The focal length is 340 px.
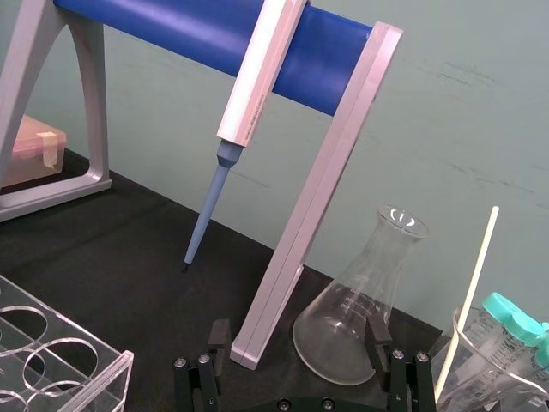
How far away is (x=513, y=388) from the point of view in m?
0.232

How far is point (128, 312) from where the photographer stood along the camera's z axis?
0.288m

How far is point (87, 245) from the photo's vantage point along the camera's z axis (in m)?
0.343

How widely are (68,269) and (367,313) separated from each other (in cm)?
26.7

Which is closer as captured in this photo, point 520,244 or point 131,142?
point 520,244

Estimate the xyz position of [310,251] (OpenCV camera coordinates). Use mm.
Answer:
(69, 87, 724)

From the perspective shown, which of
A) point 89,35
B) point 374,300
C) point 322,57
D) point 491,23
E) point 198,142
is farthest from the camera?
point 198,142

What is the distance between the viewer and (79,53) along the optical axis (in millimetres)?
339

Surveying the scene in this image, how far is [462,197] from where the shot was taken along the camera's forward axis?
597 mm

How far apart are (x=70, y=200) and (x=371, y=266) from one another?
0.349 metres

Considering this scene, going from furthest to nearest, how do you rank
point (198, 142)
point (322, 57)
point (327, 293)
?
point (198, 142) → point (327, 293) → point (322, 57)

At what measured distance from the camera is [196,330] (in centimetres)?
29.7

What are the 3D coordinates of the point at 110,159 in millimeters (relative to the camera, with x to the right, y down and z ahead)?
(-418, -130, 838)

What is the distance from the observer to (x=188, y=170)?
0.772 meters

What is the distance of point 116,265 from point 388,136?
0.487 m

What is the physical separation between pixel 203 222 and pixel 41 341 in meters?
0.121

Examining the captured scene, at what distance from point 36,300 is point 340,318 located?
0.210m

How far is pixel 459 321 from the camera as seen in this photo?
0.904 feet

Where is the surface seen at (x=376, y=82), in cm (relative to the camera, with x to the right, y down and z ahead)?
(6.8, -8.9, 23.3)

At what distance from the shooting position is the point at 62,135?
0.423 metres

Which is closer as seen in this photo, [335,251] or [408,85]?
[408,85]

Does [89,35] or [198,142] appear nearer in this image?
[89,35]
